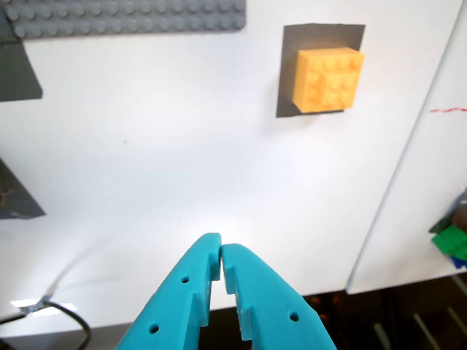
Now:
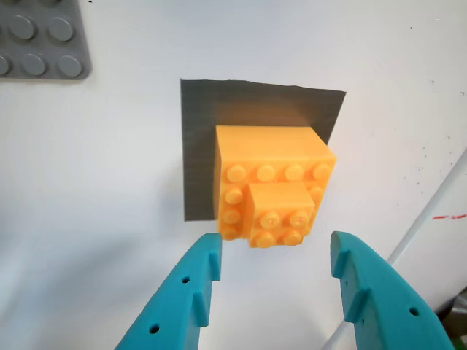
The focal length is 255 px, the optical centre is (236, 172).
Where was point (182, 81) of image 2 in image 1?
[284, 26]
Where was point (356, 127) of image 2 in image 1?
[373, 46]
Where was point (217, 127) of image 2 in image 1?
[299, 51]
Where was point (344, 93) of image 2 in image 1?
[364, 26]
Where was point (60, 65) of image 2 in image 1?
[235, 22]
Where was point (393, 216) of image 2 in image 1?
[403, 112]
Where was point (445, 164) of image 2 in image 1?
[430, 69]
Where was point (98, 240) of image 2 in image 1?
[228, 133]
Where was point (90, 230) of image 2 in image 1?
[226, 126]
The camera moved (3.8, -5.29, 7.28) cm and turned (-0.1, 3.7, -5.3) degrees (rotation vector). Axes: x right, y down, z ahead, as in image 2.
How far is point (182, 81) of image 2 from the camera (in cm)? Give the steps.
Match in image 1: (284, 26)
Lens distortion: small
Without the rotation = (284, 26) rotated by (0.1, -3.7, 5.3) degrees = (280, 31)
Parallax in x = 280 − 182 = 98 px
Pixels from centre = 280 − 236 = 44 px
Depth = (focal length × move right − pixels from centre × move ahead) / parallax = (255 × 3.8 − 44 × 7.28) / 98 = (969 − 320.32) / 98 = 648.68 / 98 = 6.6 cm
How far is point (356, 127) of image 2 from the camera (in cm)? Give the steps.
Match in image 1: (373, 46)
Lens distortion: small
Without the rotation = (373, 46) rotated by (0.1, -3.7, 5.3) degrees = (363, 62)
Parallax in y = 62 − 127 = -65 px
Pixels from centre = 62 − 172 = -110 px
Depth = (focal length × move down − pixels from centre × move ahead) / parallax = (255 × (-5.29) − (-110) × 7.28) / (-65) = (-1348.95 − (-800.8)) / (-65) = -548.15 / (-65) = 8.4 cm
